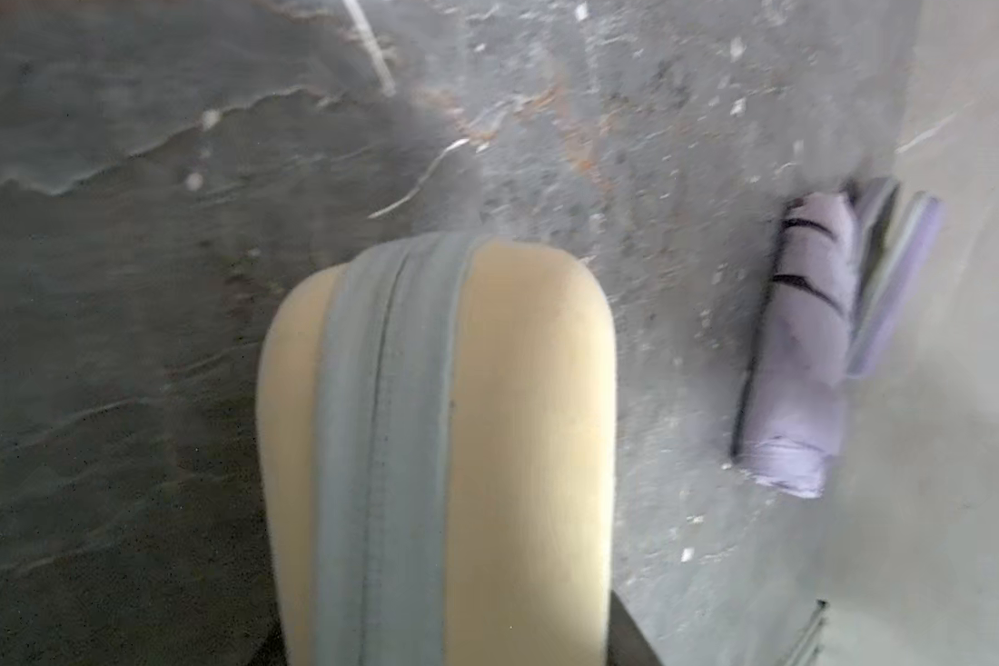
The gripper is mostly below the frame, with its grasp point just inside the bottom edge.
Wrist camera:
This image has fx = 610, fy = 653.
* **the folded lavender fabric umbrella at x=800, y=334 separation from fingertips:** 308 mm
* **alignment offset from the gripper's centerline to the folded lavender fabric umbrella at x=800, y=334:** 192 mm to the right and 84 mm down
